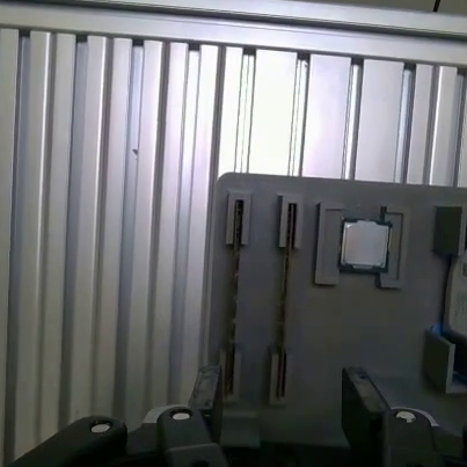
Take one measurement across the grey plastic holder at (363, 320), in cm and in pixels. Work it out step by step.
Actual size: about 17.0 cm
Edge pixels: (209, 306), (439, 320)
Size in the image = sqrt((439 - 209)^2 + (320 - 306)^2) = 230 px
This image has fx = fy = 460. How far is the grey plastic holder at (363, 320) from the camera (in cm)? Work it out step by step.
Depth = focal length * actual size / size in the image = 460 * 17.0 / 230 = 34.0 cm
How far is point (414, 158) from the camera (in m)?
0.335
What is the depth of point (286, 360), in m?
0.319
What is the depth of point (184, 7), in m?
0.322
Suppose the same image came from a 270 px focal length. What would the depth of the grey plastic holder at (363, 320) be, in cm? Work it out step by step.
Depth = focal length * actual size / size in the image = 270 * 17.0 / 230 = 20.0 cm
